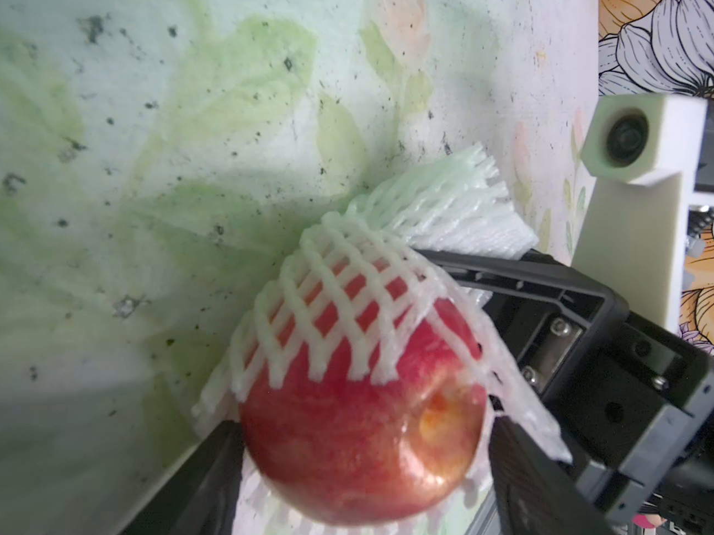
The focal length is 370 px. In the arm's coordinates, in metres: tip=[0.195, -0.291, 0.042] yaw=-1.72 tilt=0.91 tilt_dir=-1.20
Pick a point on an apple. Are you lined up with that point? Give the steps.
Apple: at (345, 461)
Where the gripper would land if lowered vertically: (372, 441)
Gap right in the image ~ -0.017 m
Gap up in the image ~ 0.007 m (as if seen from straight overhead; perspective puts the point's pixel below the landing spot)
Image right, in the arm's axes = (cos(yaw), sin(yaw)) = (cos(-1.72), sin(-1.72)) = (-0.149, -0.989)
Image up, in the arm's axes = (-sin(yaw), cos(yaw)) = (0.989, -0.149)
Move = gap right * image right + gap up * image up = -0.017 * (-0.149, -0.989) + 0.007 * (0.989, -0.149) = (0.009, 0.016) m
New position = tip + move = (0.195, -0.291) + (0.009, 0.016) = (0.204, -0.275) m
Length of the move = sqrt(0.009**2 + 0.016**2) = 0.018 m
Lined up (within 0.02 m)? 0.018 < 0.02, so yes
